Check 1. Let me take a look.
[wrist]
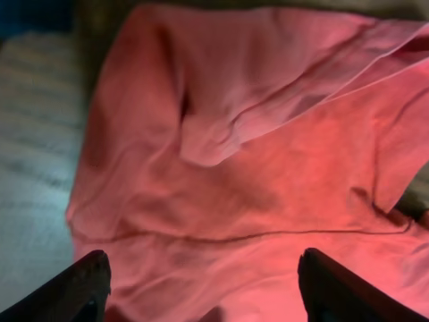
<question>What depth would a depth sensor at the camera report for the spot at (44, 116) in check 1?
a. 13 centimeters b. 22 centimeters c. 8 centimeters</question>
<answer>a. 13 centimeters</answer>
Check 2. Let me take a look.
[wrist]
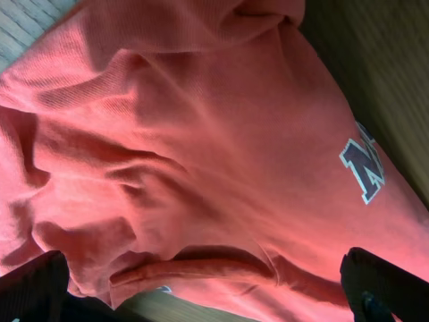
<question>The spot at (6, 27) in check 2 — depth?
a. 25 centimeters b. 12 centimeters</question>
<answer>b. 12 centimeters</answer>
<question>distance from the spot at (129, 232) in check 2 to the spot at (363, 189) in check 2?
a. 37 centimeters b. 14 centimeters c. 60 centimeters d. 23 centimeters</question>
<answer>b. 14 centimeters</answer>
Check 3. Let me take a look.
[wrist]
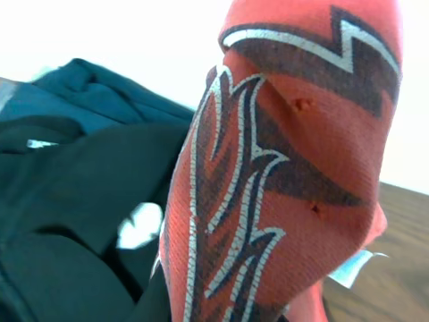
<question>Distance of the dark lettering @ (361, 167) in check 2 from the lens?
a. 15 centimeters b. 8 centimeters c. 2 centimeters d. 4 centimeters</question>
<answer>a. 15 centimeters</answer>
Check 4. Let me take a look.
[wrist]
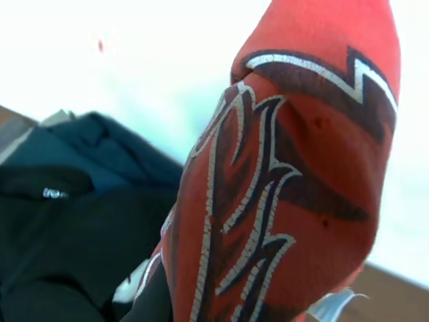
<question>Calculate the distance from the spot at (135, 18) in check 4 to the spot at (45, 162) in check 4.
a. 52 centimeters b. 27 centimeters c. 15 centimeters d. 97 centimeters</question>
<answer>c. 15 centimeters</answer>
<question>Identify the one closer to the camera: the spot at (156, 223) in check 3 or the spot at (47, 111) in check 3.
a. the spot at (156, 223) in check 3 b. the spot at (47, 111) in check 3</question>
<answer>a. the spot at (156, 223) in check 3</answer>
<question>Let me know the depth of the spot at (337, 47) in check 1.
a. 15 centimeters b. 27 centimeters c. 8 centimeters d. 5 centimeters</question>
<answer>a. 15 centimeters</answer>
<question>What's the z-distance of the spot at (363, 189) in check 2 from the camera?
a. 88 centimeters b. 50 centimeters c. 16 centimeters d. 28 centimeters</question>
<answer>c. 16 centimeters</answer>
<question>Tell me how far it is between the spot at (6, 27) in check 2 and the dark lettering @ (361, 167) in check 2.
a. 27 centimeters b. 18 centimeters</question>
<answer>b. 18 centimeters</answer>
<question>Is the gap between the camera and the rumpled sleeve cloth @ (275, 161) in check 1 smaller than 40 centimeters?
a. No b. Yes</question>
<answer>b. Yes</answer>
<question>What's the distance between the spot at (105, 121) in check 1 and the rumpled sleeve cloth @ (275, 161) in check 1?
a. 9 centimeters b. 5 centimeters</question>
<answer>a. 9 centimeters</answer>
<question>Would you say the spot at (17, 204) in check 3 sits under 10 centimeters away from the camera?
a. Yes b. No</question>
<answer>b. No</answer>
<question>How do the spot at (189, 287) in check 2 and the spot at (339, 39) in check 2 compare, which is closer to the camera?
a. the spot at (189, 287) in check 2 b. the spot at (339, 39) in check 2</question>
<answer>b. the spot at (339, 39) in check 2</answer>
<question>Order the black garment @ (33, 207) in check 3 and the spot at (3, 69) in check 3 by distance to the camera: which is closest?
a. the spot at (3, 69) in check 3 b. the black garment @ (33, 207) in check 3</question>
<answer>b. the black garment @ (33, 207) in check 3</answer>
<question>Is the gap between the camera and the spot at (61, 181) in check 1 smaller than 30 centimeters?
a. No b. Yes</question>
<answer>b. Yes</answer>
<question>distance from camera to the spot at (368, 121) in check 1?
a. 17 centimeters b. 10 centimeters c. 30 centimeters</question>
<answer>a. 17 centimeters</answer>
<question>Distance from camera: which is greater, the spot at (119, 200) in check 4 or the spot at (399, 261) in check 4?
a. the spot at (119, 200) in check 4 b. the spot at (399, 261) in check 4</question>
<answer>b. the spot at (399, 261) in check 4</answer>
